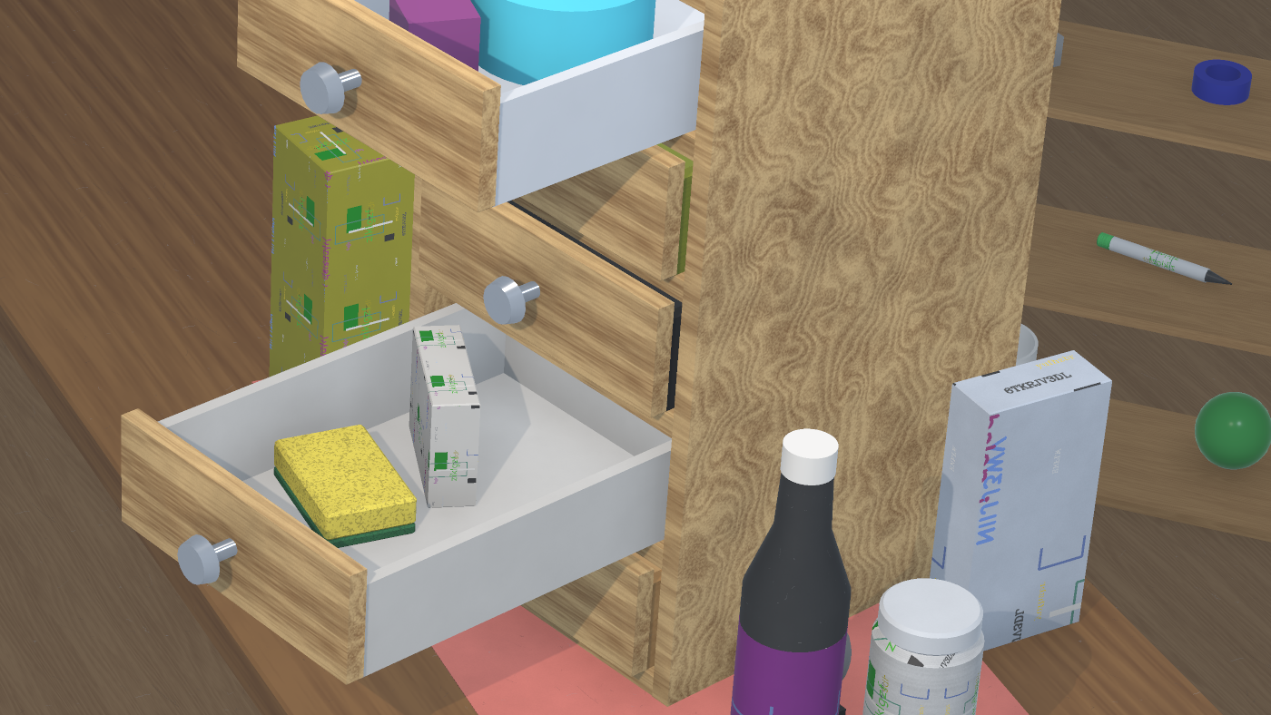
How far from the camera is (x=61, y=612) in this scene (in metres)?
3.70

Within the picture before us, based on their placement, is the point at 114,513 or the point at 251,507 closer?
the point at 251,507

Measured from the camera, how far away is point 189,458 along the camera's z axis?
2.34 metres

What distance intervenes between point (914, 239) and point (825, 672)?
26.8 cm

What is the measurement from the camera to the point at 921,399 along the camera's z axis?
8.246 feet

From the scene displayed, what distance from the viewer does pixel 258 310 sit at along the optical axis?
282.6 centimetres

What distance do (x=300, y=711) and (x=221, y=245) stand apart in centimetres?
54.0

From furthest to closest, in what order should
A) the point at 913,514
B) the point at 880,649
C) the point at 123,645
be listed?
the point at 123,645, the point at 913,514, the point at 880,649

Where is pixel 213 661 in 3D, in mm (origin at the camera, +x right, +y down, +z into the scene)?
(-362, 261, 3657)

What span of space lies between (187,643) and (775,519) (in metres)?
1.45

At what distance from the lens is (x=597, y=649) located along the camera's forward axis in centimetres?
248.2

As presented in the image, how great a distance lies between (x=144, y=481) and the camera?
2.38m

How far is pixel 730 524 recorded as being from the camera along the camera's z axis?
243.5cm

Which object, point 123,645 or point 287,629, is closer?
point 287,629

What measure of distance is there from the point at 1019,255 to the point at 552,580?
35.9 cm

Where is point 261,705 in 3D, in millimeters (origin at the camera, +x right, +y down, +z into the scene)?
(-218, 203, 2482)

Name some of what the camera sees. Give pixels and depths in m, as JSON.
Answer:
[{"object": "jar", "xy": [925, 651], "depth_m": 2.329}, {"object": "bottle", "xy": [795, 594], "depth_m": 2.309}]

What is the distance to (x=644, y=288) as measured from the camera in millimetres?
2356
